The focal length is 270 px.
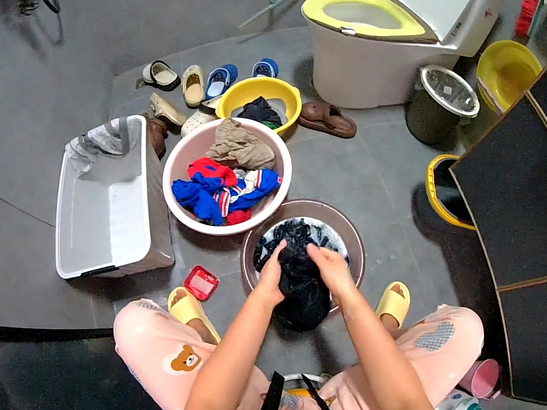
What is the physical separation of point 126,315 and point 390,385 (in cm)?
40.4

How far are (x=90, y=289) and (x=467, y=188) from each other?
1140mm

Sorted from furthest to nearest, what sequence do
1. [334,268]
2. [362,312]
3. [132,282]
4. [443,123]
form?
1. [443,123]
2. [132,282]
3. [334,268]
4. [362,312]

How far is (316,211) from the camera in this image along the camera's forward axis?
789 millimetres

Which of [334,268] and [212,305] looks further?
[212,305]

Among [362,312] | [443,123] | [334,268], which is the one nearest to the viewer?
[362,312]

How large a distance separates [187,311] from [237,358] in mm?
395

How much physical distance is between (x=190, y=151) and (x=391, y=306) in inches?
31.29

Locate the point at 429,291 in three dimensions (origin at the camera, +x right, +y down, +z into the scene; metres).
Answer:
(0.523, 0.286, 0.744)

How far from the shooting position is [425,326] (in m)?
0.37

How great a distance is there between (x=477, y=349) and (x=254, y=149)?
0.76 m

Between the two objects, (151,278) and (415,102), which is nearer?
(151,278)

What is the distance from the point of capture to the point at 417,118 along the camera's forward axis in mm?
917

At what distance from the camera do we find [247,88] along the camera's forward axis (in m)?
0.95

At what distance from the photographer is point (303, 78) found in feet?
3.59

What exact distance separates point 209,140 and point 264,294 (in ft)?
1.85

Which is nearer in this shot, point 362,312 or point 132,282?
point 362,312

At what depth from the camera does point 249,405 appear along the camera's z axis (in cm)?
38.5

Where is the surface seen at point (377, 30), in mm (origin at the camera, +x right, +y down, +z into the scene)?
(314, -545, 647)

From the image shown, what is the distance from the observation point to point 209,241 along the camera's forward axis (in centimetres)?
82.3

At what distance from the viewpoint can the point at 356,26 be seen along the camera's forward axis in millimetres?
644

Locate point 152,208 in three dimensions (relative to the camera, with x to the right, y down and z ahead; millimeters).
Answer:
(-402, 8, 825)

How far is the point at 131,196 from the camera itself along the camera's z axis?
95.0 cm
